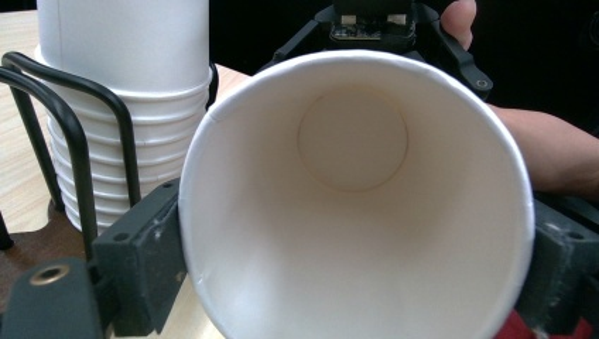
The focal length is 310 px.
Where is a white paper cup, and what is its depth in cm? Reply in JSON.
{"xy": [356, 201], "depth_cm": 14.5}
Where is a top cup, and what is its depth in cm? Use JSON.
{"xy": [130, 44], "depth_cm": 14.2}
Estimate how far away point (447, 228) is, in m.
0.087
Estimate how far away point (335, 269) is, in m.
0.104
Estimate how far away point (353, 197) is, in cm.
14.9
